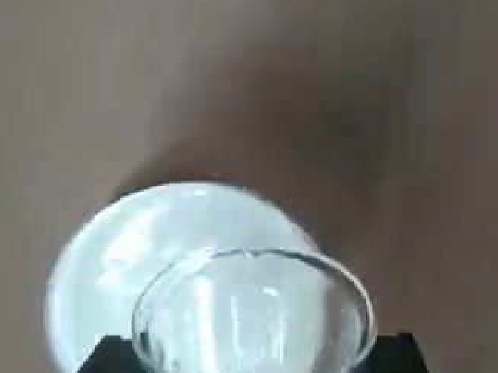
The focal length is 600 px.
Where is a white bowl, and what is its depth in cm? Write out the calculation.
Pixel: (116, 267)
Edges: (45, 314), (265, 201)
Size in the image = sqrt((265 - 45)**2 + (314 - 201)**2) = 247 px
Real size ~ 10.4 cm
Depth = focal length * real size / size in the image = 600 * 10.4 / 247 = 25.3 cm
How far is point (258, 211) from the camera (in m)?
0.245
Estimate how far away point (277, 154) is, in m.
0.286
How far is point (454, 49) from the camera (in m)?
0.284
